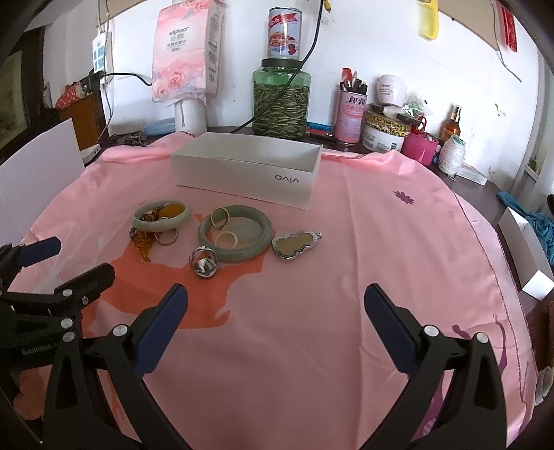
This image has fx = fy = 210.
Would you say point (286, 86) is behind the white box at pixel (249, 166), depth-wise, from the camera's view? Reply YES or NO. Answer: YES
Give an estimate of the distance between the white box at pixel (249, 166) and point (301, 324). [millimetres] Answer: Around 164 mm.
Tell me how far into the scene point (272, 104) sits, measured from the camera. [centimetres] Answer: Looks like 37 cm.
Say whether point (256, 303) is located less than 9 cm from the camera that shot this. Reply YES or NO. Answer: NO
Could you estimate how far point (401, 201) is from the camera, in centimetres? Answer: 26 cm, roughly.
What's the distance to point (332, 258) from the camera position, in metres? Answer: Depth: 0.19 m.
